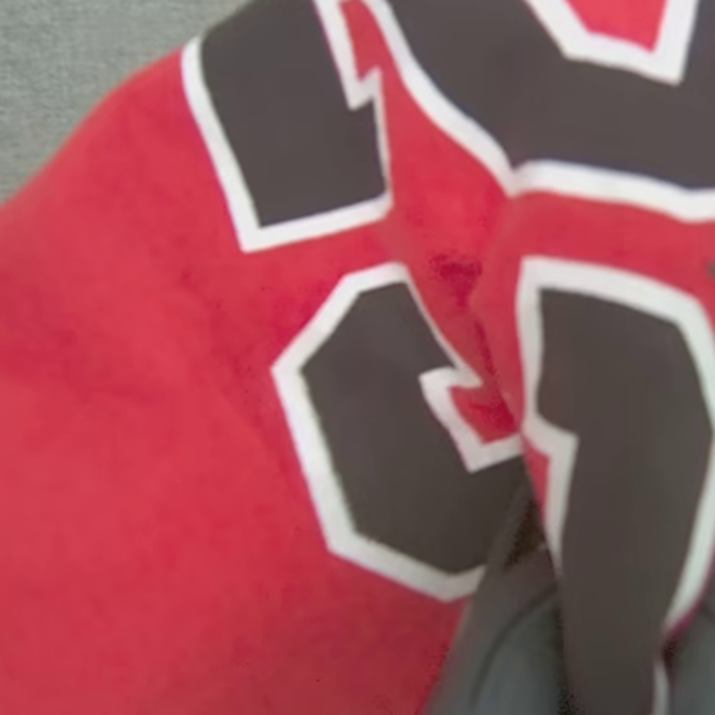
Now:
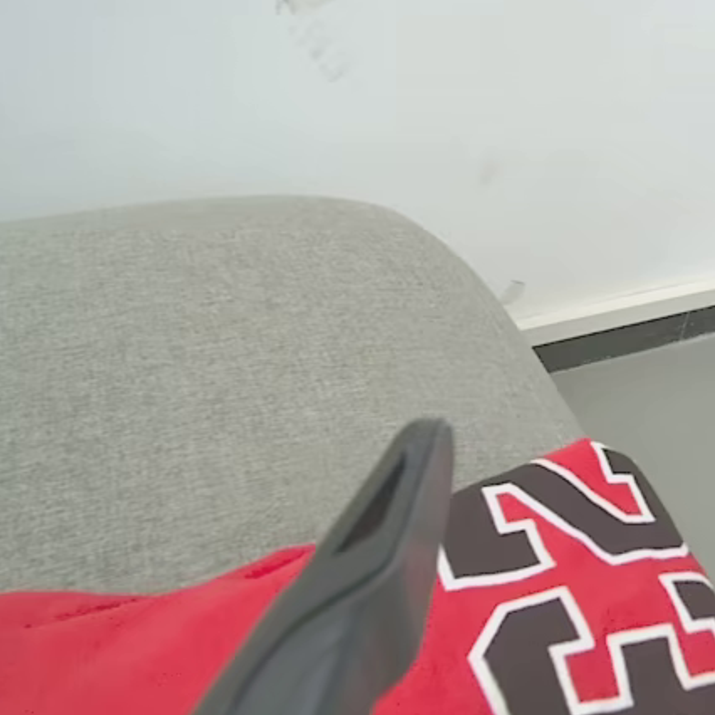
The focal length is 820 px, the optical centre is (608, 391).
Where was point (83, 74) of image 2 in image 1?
out of view
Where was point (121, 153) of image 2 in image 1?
out of view
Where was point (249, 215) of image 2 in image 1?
out of view
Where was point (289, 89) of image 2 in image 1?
out of view
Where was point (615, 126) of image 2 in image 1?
out of view
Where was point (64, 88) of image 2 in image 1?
out of view
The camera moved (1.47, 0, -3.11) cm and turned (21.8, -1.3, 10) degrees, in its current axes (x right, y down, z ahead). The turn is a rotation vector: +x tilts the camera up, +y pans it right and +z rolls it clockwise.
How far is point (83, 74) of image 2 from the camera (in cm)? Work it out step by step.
Same point in image 1: out of view, so can't triangulate
Depth by eye: about 45.7 cm
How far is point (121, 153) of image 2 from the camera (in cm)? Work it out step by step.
Same point in image 1: out of view, so can't triangulate
Depth by eye: about 49.5 cm
